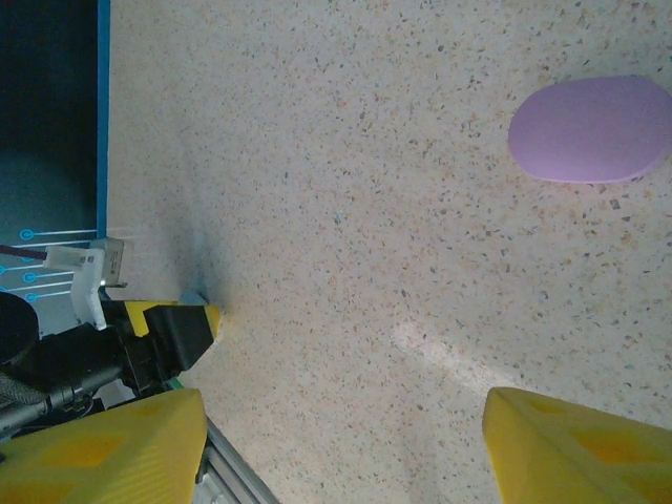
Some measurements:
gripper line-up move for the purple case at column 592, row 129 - Right: 3.9 inches / up: 1.8 inches
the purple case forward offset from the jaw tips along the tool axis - 3.8 inches
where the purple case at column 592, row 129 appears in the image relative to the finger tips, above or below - Above
